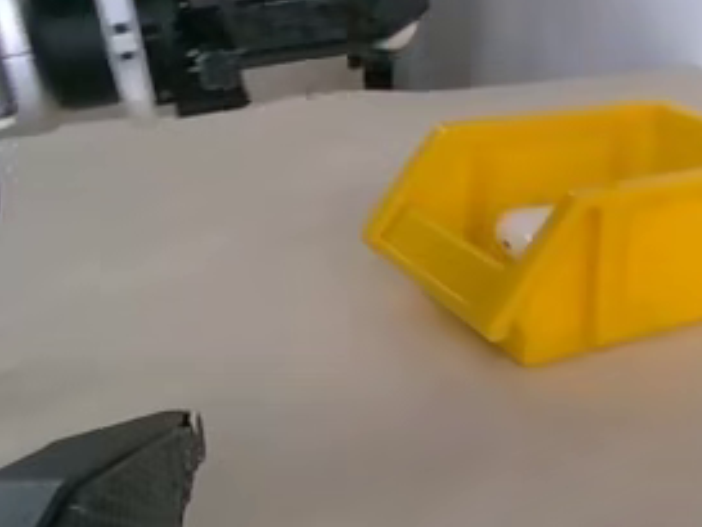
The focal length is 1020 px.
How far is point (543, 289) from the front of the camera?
423 millimetres

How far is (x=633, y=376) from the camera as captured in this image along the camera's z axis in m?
0.430

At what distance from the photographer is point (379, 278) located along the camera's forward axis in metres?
0.537

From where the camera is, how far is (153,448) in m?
0.092

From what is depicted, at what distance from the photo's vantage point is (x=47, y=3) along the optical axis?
1.206ft

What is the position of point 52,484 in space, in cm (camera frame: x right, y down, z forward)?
(-2.2, 1.6, 7.7)

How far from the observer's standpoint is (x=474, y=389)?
422 mm

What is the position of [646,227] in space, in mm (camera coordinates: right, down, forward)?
(129, -16, 436)

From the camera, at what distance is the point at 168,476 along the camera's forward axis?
9.6cm

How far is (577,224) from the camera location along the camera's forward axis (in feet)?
1.372

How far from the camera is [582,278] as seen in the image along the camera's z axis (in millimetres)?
431
